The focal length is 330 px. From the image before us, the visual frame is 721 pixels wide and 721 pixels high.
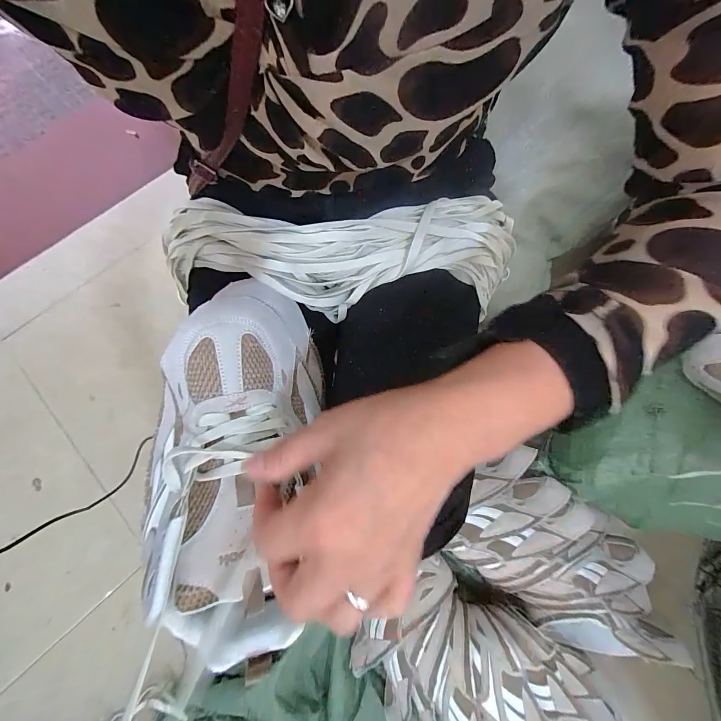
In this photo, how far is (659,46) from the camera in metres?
0.131

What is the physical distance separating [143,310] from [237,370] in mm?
671

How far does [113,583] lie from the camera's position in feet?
2.020

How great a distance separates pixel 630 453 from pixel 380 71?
1.777 feet

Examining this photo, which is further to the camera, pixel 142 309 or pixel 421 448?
pixel 142 309

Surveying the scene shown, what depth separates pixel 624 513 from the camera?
527 mm

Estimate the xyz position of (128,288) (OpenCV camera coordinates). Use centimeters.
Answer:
(-55.1, -17.1, 78.6)

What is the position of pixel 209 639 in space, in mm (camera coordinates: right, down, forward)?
(-97, 180, 213)

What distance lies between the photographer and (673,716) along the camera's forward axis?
0.552 metres

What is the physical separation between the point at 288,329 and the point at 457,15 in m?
0.210

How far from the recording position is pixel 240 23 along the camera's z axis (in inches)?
5.78

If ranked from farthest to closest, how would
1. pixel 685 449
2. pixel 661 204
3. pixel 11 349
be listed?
pixel 11 349 > pixel 685 449 > pixel 661 204

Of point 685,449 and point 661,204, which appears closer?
point 661,204

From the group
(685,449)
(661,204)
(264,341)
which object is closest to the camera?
(661,204)

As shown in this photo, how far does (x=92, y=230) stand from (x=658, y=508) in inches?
51.14

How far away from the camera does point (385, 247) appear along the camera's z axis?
29.1cm

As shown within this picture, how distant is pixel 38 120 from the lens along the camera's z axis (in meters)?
0.901

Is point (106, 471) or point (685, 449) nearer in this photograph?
point (685, 449)

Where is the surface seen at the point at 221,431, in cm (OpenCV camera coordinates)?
(-9.4, 4.8, 22.3)

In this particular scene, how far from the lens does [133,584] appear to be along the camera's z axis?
2.068 feet

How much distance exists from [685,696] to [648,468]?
45.8cm

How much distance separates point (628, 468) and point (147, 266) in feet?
3.333

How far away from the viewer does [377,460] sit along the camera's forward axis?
148 mm
